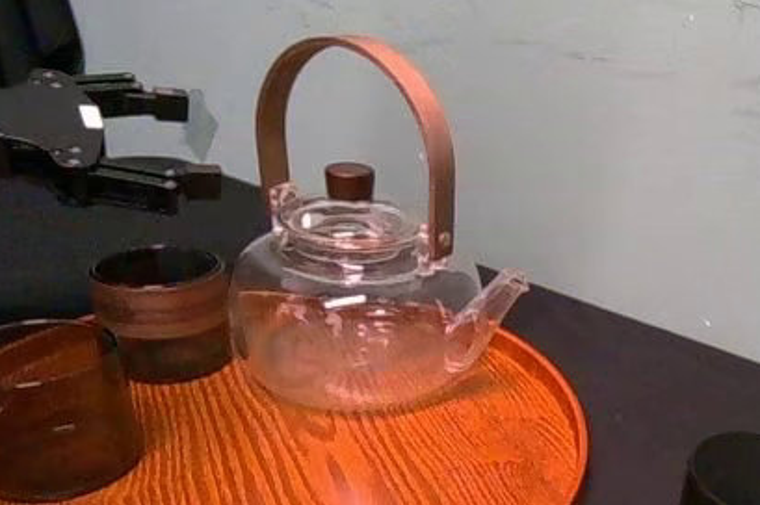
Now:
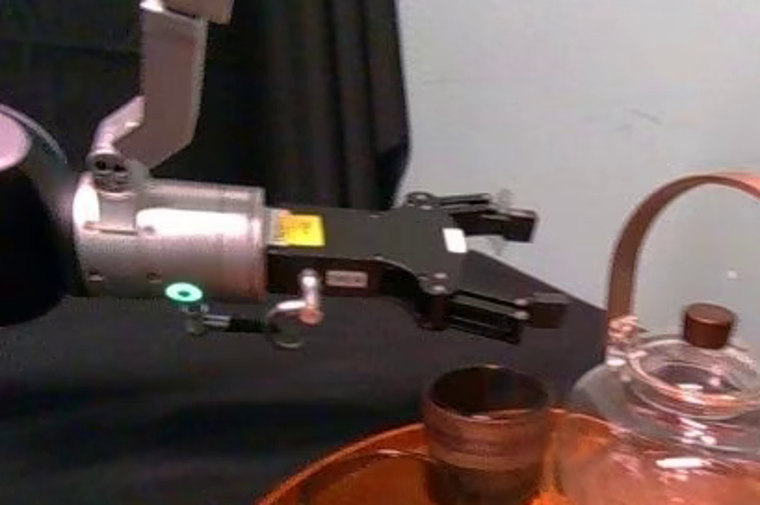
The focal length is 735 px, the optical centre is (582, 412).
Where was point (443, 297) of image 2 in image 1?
[80, 171]
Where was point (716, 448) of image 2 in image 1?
[371, 287]
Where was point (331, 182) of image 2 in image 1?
out of view
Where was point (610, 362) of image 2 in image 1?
[276, 229]
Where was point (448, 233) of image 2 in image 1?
[84, 109]
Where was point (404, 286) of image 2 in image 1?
[37, 164]
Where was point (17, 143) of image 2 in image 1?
out of view
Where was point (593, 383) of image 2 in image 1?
[260, 248]
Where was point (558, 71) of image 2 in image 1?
out of view
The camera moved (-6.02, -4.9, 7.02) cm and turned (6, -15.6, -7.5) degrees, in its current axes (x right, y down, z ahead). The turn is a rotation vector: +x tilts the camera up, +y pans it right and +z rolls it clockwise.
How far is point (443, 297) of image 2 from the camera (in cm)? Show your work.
Match in image 1: (80, 171)
Lens distortion: small
Corrected for the turn = (80, 171) rotated by (-6, 15.6, 7.5) degrees = (366, 236)
Shift in x = 366 − 443 = -77 px
Pixels from centre = 366 − 582 = -216 px
Depth = (focal length × move right − pixels from centre × move ahead) / shift = (735 × (-6.02) − (-216) × 7.02) / (-77) = (-4424.7 − (-1516.32)) / (-77) = -2908.38 / (-77) = 37.8 cm
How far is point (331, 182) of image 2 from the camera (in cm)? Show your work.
Match in image 1: out of view, so can't triangulate
Depth by eye ≈ 100.0 cm
